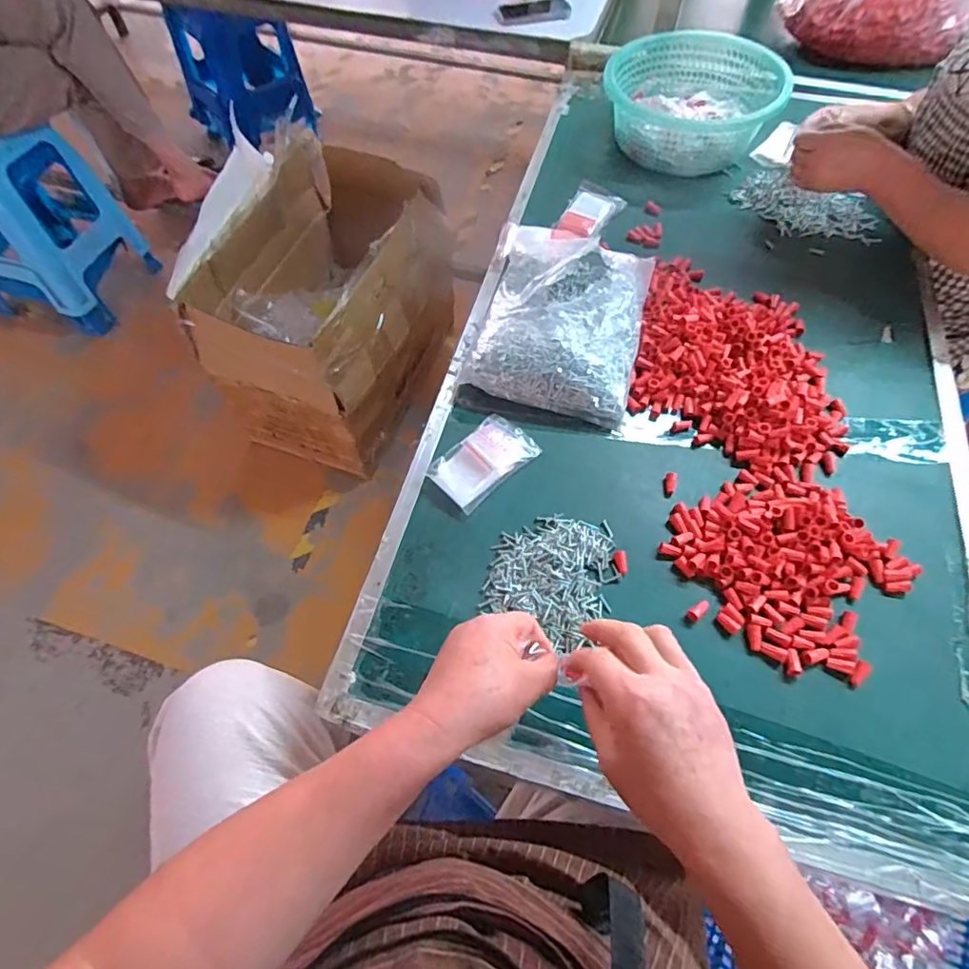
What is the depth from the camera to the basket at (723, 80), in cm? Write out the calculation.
Edges: (603, 88), (792, 88)
Actual size parallel to the image plane ~ 31.5 cm
Size in pixels = 792 - 603 = 189 px
Focal length ~ 540 px
Distance = focal length * actual size / size in pixels = 540 * 31.5 / 189 = 90.0 cm
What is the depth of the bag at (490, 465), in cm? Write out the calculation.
Edges: (444, 494), (521, 429)
Actual size parallel to the image plane ~ 11.4 cm
Size in pixels = sqrt((521 - 444)**2 + (494 - 429)**2) = 101 px
Distance = focal length * actual size / size in pixels = 540 * 11.4 / 101 = 61.0 cm
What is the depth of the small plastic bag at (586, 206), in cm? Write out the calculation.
Edges: (605, 190), (576, 236)
Actual size parallel to the image plane ~ 8.3 cm
Size in pixels = sqrt((605 - 576)**2 + (236 - 190)**2) = 54 px
Distance = focal length * actual size / size in pixels = 540 * 8.3 / 54 = 83.0 cm
